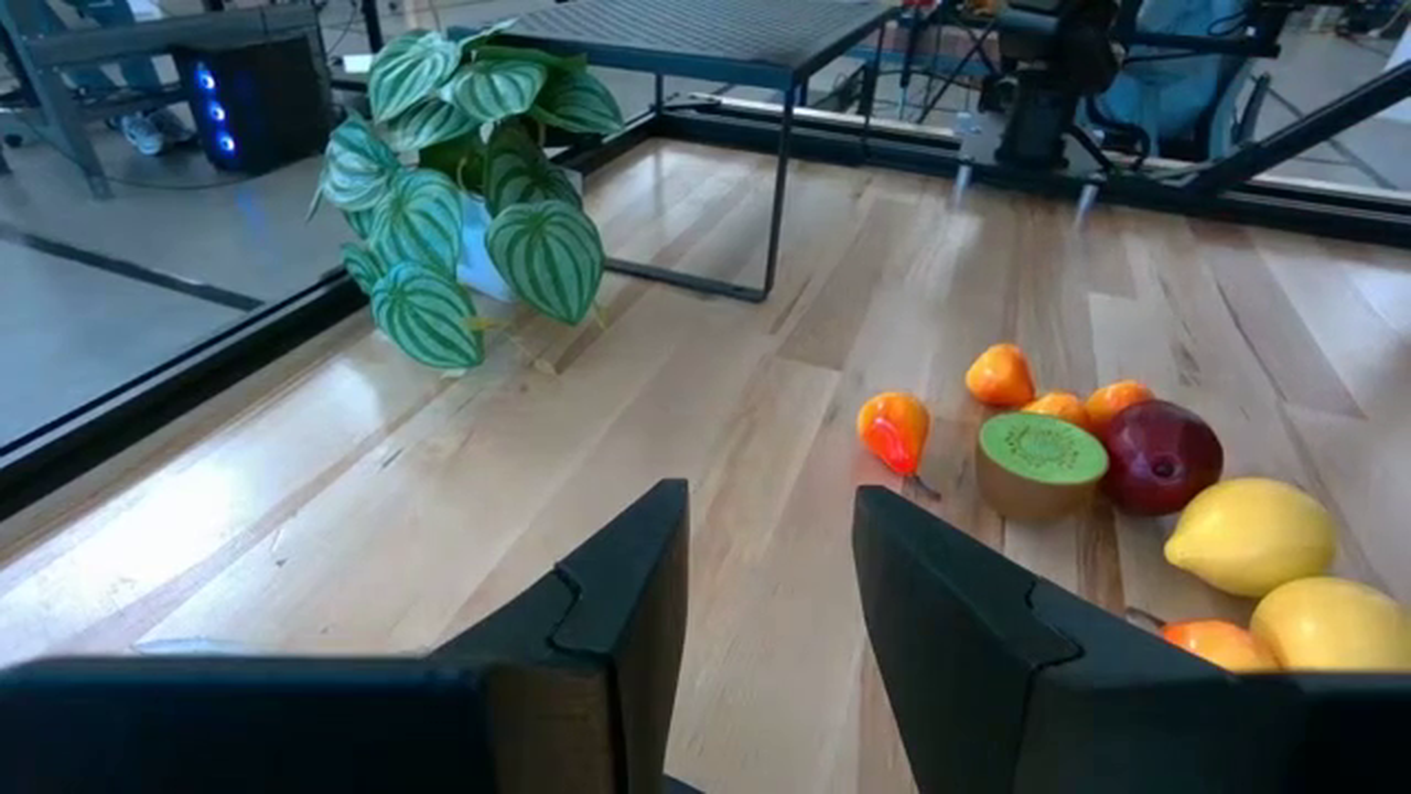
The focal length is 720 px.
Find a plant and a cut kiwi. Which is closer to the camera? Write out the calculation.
Plant: pixel (468, 95), depth ≈ 35.6 cm
Cut kiwi: pixel (1041, 459), depth ≈ 28.4 cm
Depths: 28.4 < 35.6
Closer to the camera: cut kiwi
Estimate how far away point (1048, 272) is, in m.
0.514
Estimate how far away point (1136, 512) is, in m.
0.293
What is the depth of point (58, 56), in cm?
255.8
